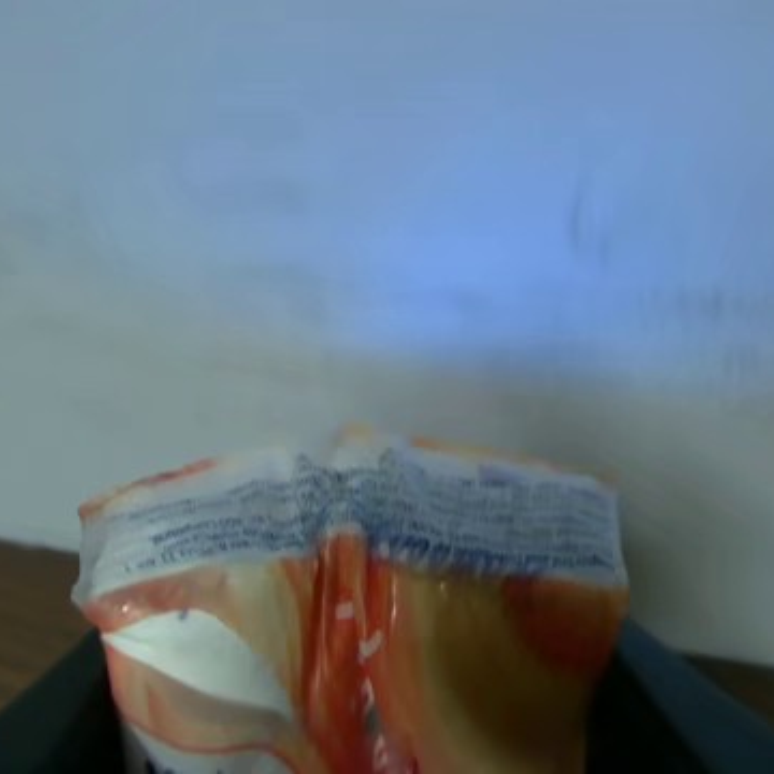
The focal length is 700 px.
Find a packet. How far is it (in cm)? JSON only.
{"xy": [351, 600], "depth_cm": 6.7}
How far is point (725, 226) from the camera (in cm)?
14.5
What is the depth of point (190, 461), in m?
0.235
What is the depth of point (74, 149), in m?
0.168
